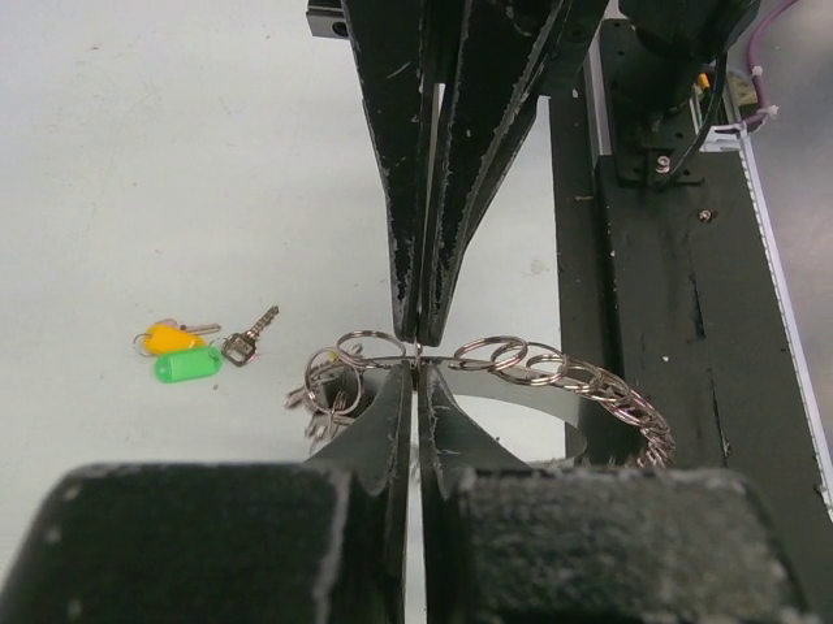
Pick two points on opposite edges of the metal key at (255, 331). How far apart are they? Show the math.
Physical size ≈ 5.2 cm
Opposite edges: (228, 359), (278, 309)
Apparent size = √((278 - 228)² + (359 - 309)²) = 71 px
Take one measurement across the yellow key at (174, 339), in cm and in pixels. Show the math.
Physical size ≈ 4.2 cm
Opposite edges: (145, 339), (202, 339)
Apparent size = 202 - 145 = 57 px
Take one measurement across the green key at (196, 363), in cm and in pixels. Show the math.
Physical size ≈ 5.0 cm
Opposite edges: (155, 370), (221, 359)
Apparent size = √((221 - 155)² + (370 - 359)²) = 67 px
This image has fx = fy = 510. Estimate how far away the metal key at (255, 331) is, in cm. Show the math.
Depth = focal length · physical size / apparent size = 510 · 5.2 / 71 = 37.4 cm
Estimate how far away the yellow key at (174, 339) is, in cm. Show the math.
Depth = focal length · physical size / apparent size = 510 · 4.2 / 57 = 37.6 cm
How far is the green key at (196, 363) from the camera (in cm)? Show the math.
Depth = focal length · physical size / apparent size = 510 · 5.0 / 67 = 38.1 cm
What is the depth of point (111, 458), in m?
0.350
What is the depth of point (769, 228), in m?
0.403
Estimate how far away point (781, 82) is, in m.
0.467
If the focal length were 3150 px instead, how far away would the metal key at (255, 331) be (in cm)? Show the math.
Depth = focal length · physical size / apparent size = 3150 · 5.2 / 71 = 230.7 cm
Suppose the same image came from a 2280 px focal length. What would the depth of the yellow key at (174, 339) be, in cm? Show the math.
Depth = focal length · physical size / apparent size = 2280 · 4.2 / 57 = 168.0 cm
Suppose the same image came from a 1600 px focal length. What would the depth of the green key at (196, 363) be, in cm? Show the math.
Depth = focal length · physical size / apparent size = 1600 · 5.0 / 67 = 119.4 cm
